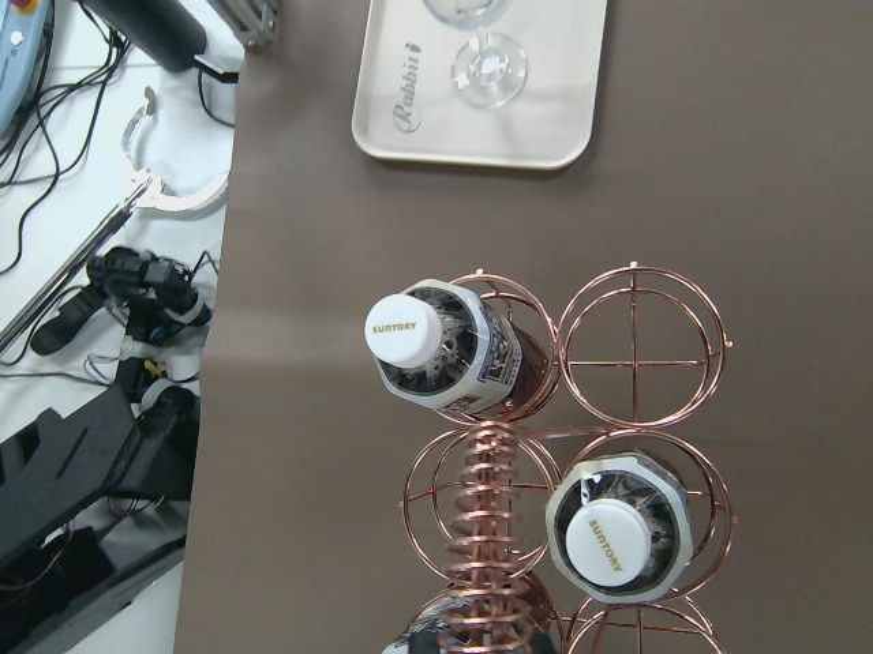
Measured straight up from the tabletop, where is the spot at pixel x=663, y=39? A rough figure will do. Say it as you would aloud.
zero inches
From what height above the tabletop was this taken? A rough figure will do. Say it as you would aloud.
twenty-two inches
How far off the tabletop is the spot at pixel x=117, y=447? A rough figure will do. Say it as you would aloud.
one inch
